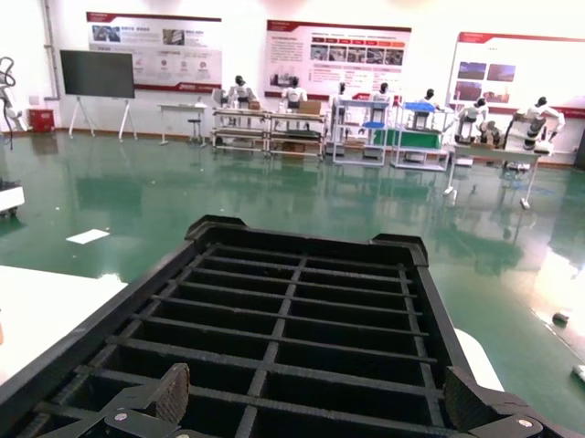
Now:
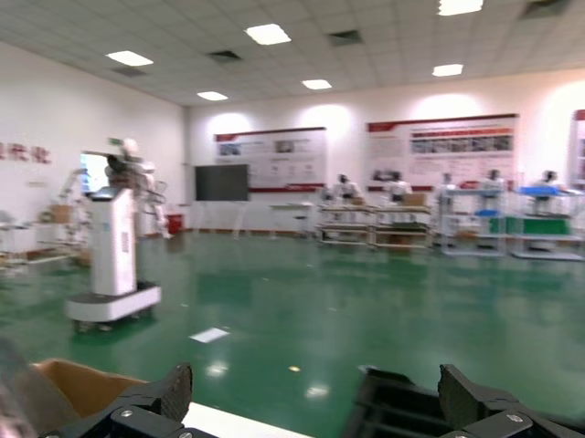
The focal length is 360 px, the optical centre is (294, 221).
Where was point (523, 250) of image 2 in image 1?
[399, 161]
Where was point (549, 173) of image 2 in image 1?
[429, 91]
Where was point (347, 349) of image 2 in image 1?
hidden
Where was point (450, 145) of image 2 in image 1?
[347, 54]
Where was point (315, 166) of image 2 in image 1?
[210, 64]
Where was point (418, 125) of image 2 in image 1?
[318, 28]
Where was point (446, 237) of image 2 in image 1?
[336, 146]
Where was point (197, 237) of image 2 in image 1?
[72, 138]
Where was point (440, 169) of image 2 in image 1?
[336, 78]
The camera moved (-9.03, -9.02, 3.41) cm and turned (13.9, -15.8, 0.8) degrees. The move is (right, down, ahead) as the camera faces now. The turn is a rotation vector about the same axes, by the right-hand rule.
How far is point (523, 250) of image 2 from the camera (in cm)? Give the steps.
Match in image 1: (399, 161)
Lens distortion: small
Without the rotation = (399, 161) rotated by (-13.9, 15.8, -0.8) degrees = (517, 245)
Parallax in x = 517 - 523 = -6 px, too small to triangulate
Estimated depth ≈ 594.3 cm
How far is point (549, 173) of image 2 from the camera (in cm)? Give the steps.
Match in image 1: (429, 91)
Lens distortion: small
Without the rotation = (429, 91) rotated by (-13.9, 15.8, -0.8) degrees = (544, 169)
Parallax in x = 544 - 549 = -5 px, too small to triangulate
Estimated depth ≈ 595.1 cm
